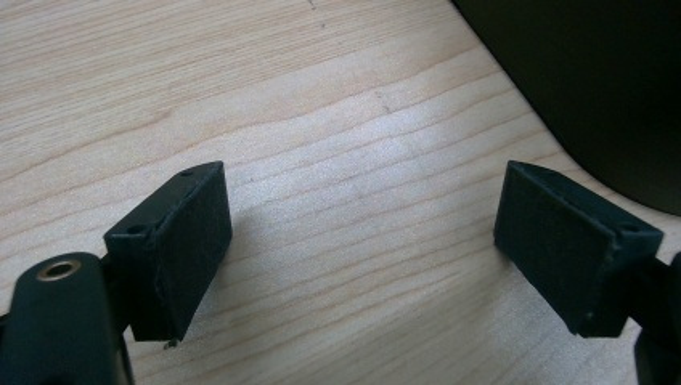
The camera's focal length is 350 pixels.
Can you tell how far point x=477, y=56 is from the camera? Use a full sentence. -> In camera coordinates, point x=477, y=56 has a depth of 131 millimetres.
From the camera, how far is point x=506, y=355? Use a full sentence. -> Point x=506, y=355 lies at roughly 89 millimetres from the camera.
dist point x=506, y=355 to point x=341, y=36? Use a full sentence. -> The 3D distance between point x=506, y=355 and point x=341, y=36 comes to 120 millimetres.
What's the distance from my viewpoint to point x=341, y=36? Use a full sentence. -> Point x=341, y=36 sits 134 millimetres from the camera.
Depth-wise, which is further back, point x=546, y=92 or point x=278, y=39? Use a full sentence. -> Looking at point x=546, y=92 and point x=278, y=39, the one further back is point x=278, y=39.
